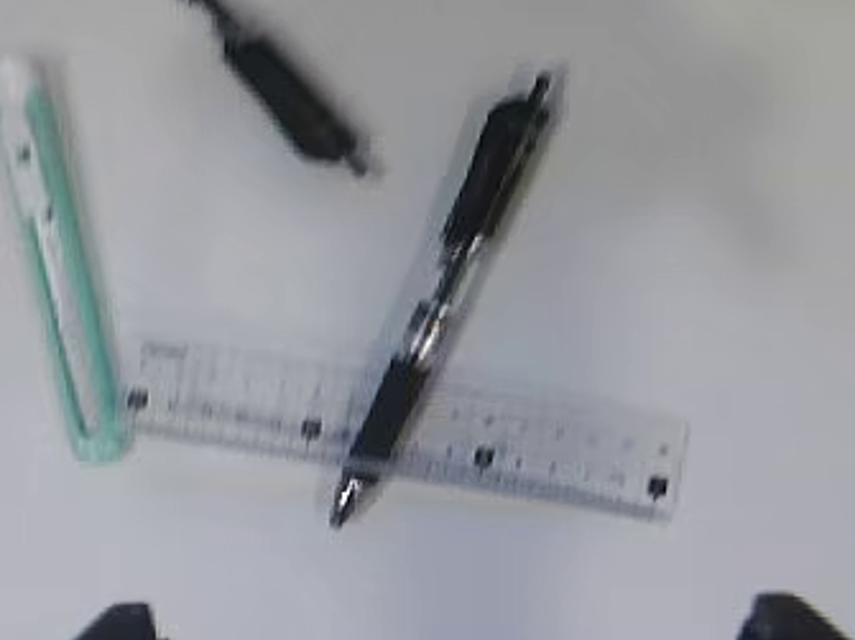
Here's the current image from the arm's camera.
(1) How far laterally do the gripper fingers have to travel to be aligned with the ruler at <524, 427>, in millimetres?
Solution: 28 millimetres right
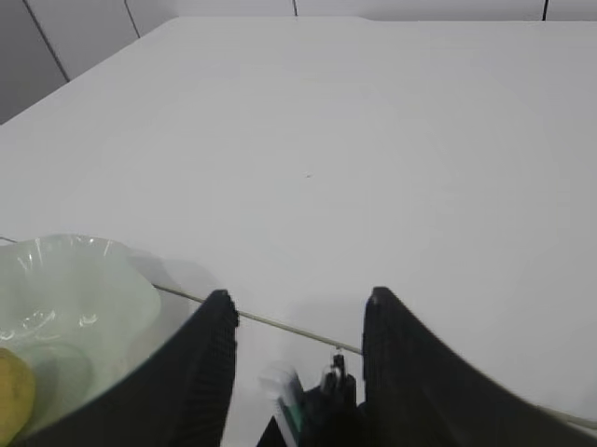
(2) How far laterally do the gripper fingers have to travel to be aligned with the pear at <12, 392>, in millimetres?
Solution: 170 millimetres left
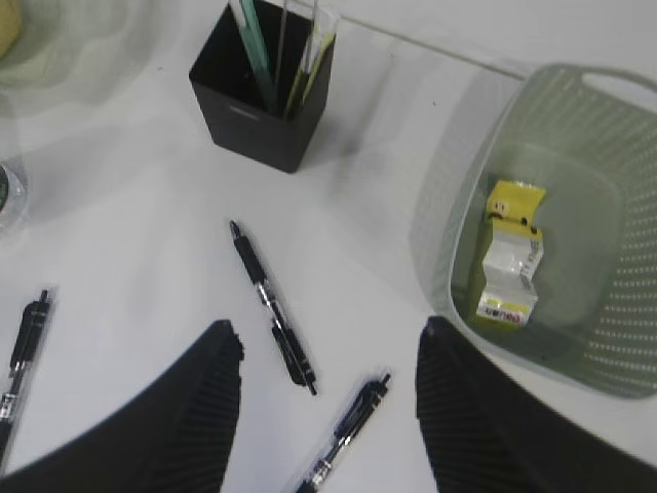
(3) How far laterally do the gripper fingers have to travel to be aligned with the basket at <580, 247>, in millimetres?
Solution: 208 millimetres right
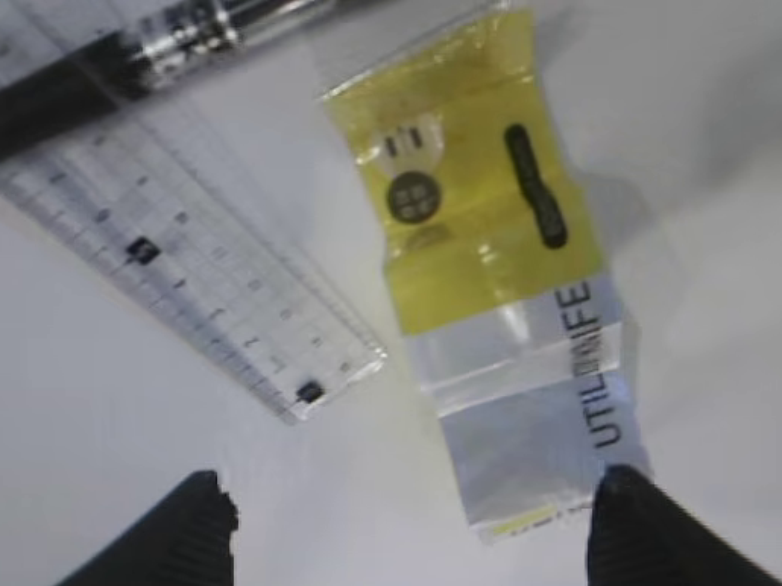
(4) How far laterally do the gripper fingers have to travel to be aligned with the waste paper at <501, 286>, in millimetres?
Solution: 18 millimetres right
